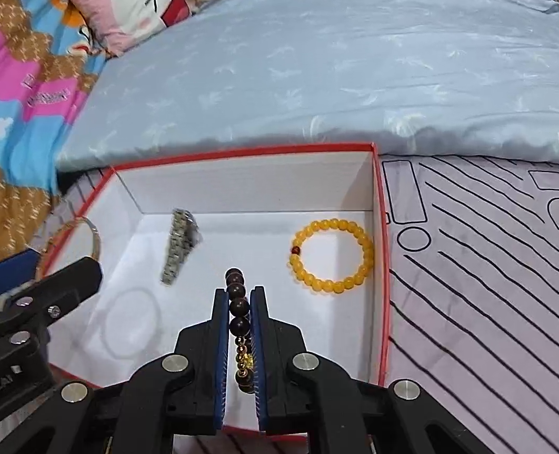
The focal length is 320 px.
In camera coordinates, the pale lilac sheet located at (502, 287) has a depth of 7.4 inches.
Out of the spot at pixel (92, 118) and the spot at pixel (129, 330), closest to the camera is the spot at pixel (129, 330).
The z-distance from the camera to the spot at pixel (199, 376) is 2.9 inches.
